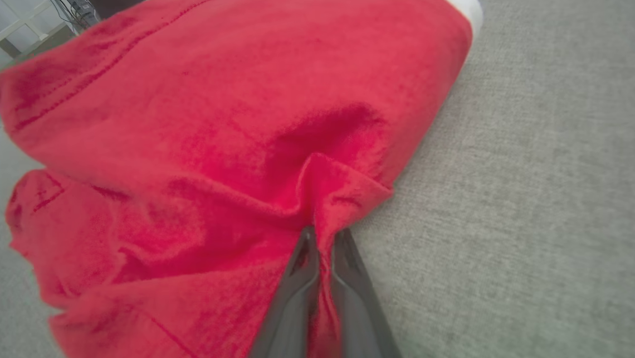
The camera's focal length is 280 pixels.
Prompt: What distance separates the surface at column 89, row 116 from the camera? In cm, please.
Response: 11.0

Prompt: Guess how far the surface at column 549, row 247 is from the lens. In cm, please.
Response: 7.8

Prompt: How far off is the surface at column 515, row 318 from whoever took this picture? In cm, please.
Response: 7.0

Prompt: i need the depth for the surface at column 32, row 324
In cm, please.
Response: 11.6

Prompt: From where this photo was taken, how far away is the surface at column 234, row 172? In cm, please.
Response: 9.7

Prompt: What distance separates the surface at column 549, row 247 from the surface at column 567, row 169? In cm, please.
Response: 3.2

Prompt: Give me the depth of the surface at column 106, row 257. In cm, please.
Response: 9.6

